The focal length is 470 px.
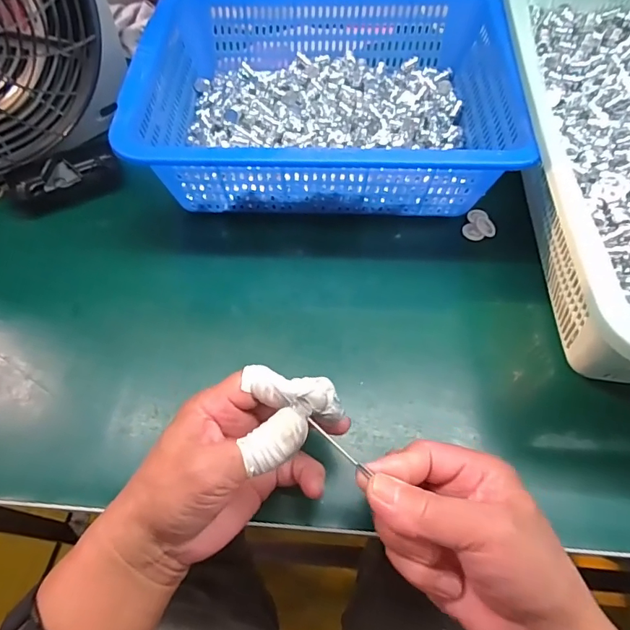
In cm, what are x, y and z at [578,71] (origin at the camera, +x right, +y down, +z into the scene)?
(25.5, -23.7, 45.5)

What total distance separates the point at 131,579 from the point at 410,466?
0.167 m

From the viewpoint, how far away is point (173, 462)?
0.254 m

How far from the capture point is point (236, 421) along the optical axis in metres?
0.289

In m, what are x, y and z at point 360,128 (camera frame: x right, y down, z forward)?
(0.045, -0.187, 0.461)

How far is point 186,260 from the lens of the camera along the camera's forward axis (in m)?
0.439

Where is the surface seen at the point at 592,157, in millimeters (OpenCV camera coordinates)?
(227, -129, 387)

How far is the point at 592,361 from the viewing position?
353 mm

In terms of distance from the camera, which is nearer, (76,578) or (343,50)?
(76,578)

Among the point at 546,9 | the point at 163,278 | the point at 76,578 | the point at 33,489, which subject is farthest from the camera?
the point at 546,9

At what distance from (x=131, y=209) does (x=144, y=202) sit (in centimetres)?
1.5

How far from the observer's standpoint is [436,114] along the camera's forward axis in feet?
1.556

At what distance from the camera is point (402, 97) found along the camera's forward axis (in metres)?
0.473

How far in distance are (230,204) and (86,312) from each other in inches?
6.44

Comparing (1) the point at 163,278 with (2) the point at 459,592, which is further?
(1) the point at 163,278

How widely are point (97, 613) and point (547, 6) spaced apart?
630mm

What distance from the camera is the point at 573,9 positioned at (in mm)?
470

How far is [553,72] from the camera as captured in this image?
1.486 feet

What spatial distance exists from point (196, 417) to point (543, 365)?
290 millimetres

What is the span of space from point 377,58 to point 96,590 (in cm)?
55.0

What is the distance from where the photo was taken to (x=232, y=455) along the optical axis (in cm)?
25.3

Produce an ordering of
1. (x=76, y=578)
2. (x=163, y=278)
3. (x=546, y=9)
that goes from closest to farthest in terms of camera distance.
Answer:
(x=76, y=578)
(x=163, y=278)
(x=546, y=9)
